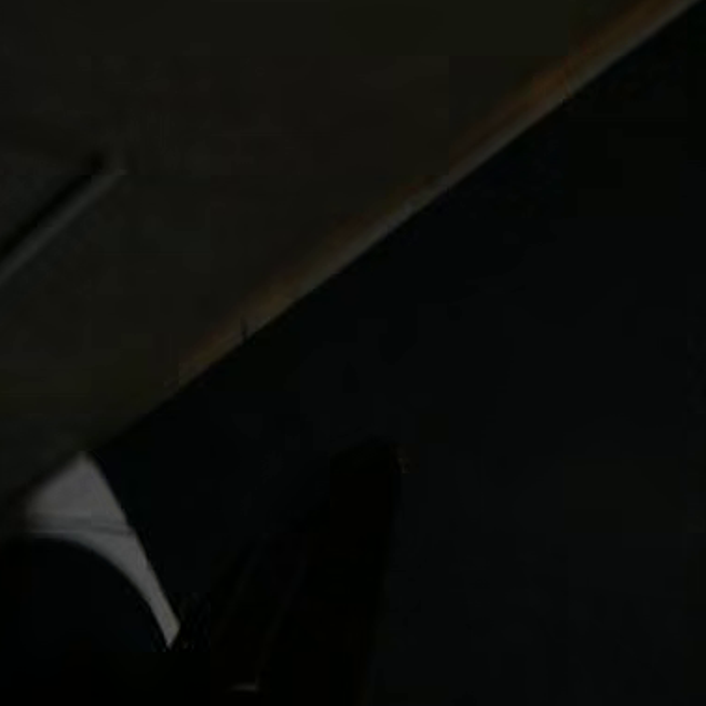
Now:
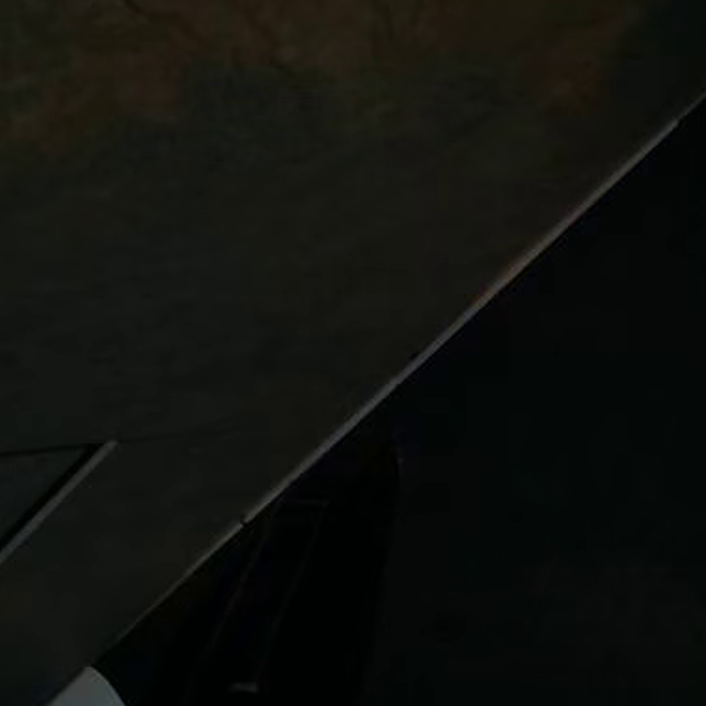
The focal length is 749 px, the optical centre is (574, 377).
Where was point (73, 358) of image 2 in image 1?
[80, 41]
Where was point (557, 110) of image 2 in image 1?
out of view
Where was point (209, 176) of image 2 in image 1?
out of view
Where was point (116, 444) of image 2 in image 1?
[121, 175]
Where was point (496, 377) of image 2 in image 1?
[513, 211]
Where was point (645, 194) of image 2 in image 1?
[690, 36]
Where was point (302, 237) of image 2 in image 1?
out of view
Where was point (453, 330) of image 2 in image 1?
[475, 157]
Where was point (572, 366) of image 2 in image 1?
[591, 208]
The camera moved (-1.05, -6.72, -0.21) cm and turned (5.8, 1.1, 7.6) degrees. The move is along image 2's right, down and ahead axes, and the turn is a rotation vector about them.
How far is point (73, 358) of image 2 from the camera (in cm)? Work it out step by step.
In image 1: (80, 41)
Lens distortion: too large to triangulate
Depth ≈ 29.9 cm
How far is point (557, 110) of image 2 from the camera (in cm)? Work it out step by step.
In image 1: out of view, so can't triangulate
Depth ≈ 42.2 cm
